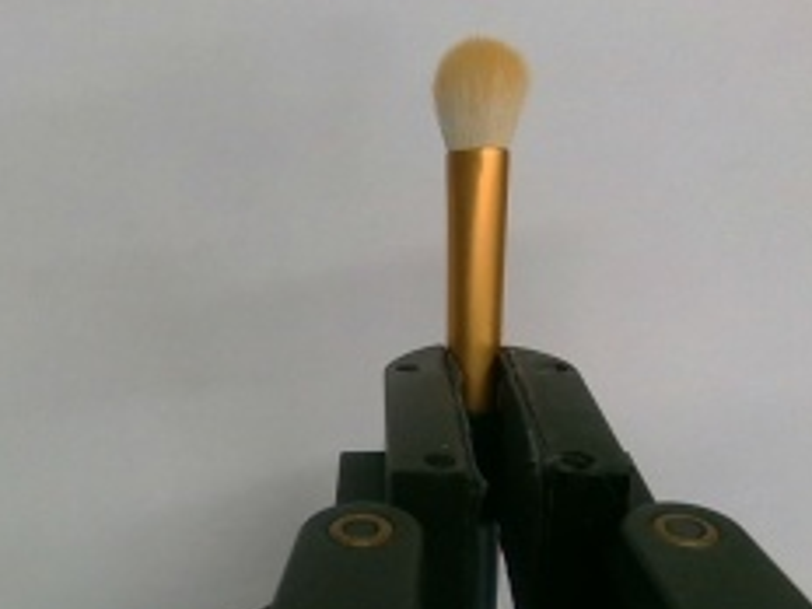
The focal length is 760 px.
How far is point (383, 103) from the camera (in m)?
0.153
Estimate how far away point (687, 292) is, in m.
0.161
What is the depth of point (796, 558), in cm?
16.1
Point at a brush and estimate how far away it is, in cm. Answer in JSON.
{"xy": [484, 68], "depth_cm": 10.2}
